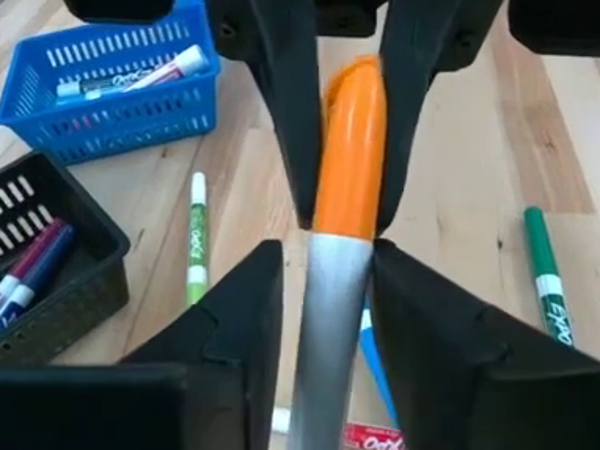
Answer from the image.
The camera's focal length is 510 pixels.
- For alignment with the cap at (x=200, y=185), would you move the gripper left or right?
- Left.
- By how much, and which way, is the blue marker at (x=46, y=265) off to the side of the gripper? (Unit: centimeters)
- 15.0 cm left.
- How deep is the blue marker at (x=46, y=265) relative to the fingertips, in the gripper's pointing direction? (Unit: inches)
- 6.6 in.
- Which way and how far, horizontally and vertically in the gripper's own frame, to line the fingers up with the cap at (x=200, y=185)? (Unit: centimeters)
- 6.4 cm left and 6.4 cm down.
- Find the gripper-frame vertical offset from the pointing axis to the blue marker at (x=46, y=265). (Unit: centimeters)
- 9.6 cm down.
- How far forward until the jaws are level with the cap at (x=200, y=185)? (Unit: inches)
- 8.5 in.
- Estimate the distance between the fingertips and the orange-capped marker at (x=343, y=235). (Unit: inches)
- 0.5 in.
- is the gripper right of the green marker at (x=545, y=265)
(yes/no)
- No.
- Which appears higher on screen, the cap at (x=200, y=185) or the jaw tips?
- The cap at (x=200, y=185).
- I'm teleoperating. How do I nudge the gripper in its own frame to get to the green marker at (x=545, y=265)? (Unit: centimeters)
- 12.6 cm right, 7.6 cm down and 13.4 cm forward.
